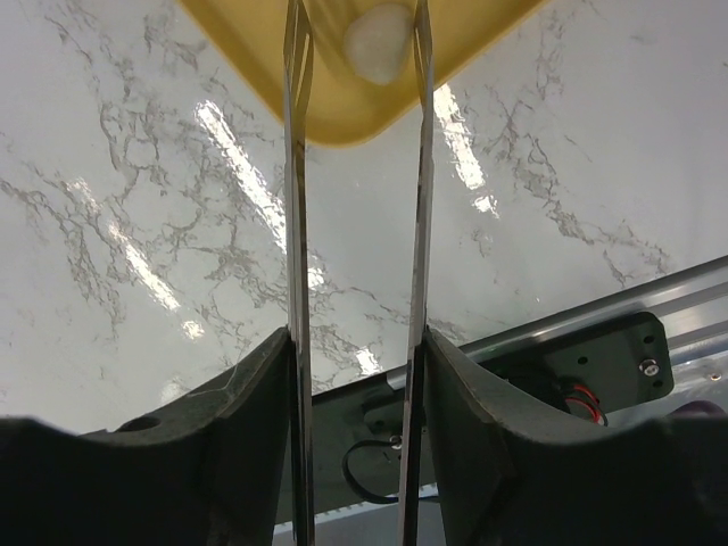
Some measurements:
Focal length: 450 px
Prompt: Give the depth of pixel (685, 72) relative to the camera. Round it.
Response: 0.20 meters.

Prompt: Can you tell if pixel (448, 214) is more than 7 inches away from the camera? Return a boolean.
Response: True

